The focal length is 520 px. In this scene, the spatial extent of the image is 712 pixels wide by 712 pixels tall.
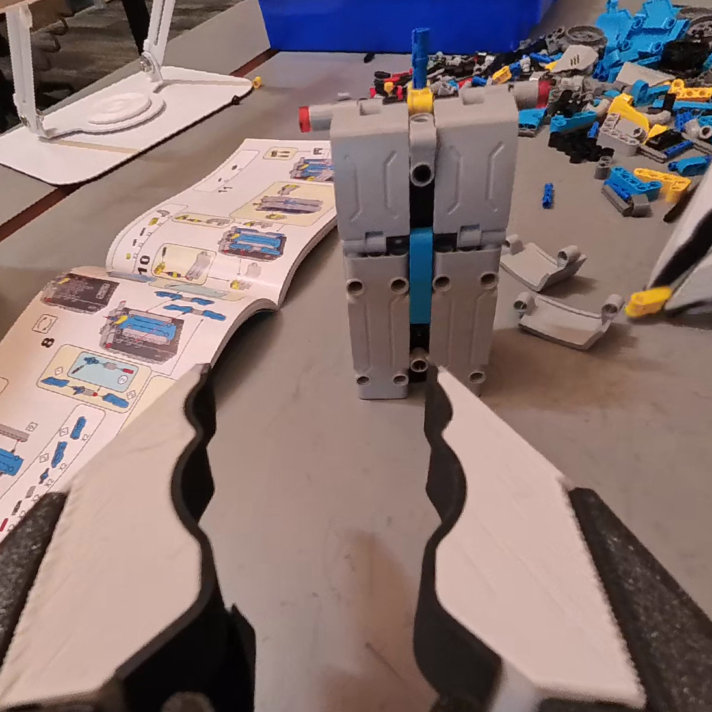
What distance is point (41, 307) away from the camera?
283 millimetres

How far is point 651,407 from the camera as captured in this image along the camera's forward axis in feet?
0.730

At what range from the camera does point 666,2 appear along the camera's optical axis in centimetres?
52.6

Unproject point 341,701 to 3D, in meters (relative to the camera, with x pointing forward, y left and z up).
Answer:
(0.150, 0.005, -0.107)

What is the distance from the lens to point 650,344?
249 millimetres

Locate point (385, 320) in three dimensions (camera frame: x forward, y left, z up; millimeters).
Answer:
(207, -11, 12)

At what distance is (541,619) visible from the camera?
0.067 metres

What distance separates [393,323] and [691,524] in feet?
0.419

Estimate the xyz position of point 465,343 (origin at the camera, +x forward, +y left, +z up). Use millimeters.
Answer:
(214, -43, 3)

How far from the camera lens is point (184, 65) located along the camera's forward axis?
2.018 ft

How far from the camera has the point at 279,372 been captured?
0.257 meters

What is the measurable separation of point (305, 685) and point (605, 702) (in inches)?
4.88

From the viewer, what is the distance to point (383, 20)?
547 mm

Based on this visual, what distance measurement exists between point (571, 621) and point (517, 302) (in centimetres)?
21.1

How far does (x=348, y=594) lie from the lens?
17.4 centimetres
